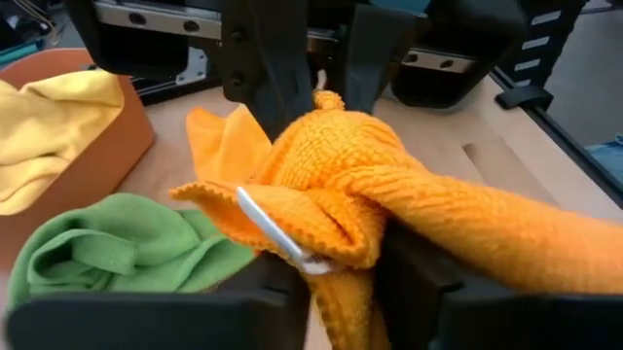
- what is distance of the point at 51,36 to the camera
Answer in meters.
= 3.318
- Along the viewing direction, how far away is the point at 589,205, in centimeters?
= 28.0
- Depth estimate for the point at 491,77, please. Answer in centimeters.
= 41.8
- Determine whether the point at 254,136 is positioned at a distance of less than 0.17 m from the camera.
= No
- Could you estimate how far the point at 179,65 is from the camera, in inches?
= 6.0
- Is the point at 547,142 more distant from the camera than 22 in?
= No
